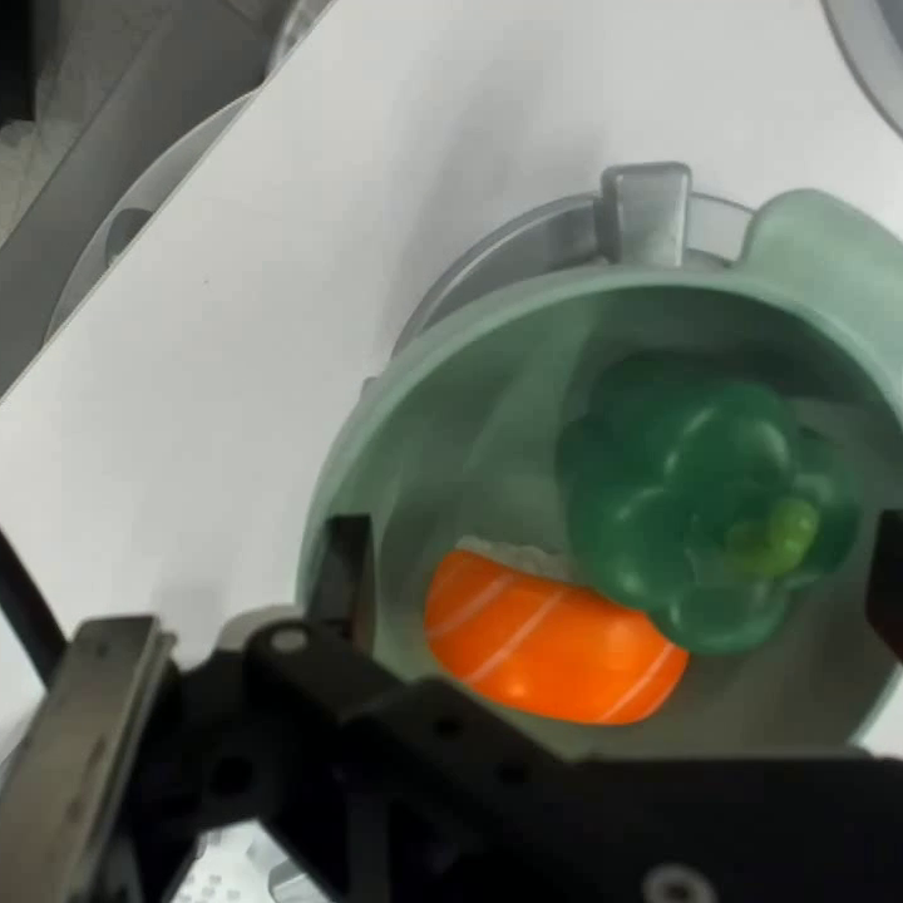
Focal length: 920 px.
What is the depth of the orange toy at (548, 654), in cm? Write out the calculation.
Actual size ≈ 2.5 cm
Endpoints: (530, 712), (571, 584)
Apparent size = √((571 - 530)² + (712 - 584)²) = 134 px
Depth = focal length × actual size / apparent size = 920 × 2.5 / 134 = 17.2 cm
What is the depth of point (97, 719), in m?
0.098
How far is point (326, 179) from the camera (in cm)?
20.8
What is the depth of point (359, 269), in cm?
21.5
